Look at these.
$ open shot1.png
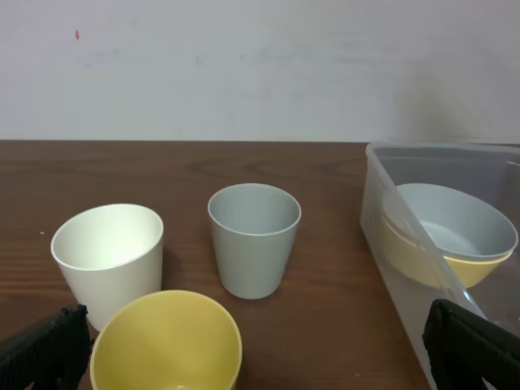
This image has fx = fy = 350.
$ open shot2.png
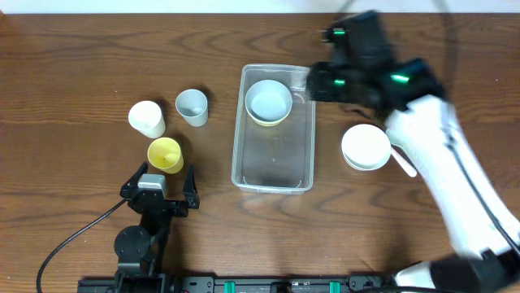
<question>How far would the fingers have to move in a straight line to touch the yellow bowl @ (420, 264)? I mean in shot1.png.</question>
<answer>roughly 19.3 centimetres</answer>
